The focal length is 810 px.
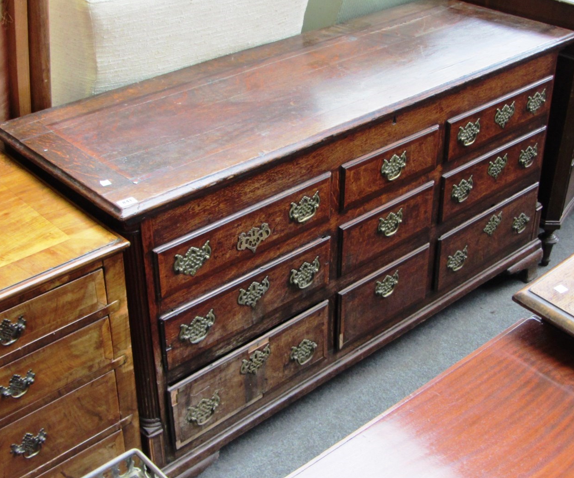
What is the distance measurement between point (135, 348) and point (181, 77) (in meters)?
0.77

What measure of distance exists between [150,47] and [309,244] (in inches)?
26.1

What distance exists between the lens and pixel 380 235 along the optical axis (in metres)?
2.25

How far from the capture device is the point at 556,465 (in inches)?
50.3

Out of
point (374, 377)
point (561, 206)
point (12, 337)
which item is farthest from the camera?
point (561, 206)

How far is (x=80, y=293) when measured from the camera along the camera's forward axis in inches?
63.4

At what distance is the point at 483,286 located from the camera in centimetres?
291

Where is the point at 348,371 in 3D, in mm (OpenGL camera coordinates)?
(189, -406, -2483)

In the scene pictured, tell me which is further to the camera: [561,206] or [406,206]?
[561,206]

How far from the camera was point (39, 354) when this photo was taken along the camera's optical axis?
160cm

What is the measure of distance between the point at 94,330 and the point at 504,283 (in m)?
1.71

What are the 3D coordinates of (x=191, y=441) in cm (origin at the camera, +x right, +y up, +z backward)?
(-24, -50, -202)

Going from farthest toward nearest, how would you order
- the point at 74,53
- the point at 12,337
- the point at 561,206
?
the point at 561,206 > the point at 74,53 > the point at 12,337

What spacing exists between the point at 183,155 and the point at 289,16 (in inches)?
32.0

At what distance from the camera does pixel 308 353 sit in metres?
2.22

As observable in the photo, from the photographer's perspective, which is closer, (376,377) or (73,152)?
(73,152)

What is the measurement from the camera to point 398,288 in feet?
7.92

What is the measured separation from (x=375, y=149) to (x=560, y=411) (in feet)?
3.03

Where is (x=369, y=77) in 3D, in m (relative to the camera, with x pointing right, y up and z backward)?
(0.22, 0.43, -2.19)

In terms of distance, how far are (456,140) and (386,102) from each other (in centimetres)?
36

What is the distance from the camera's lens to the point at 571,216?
3315mm

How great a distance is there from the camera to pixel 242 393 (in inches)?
82.0
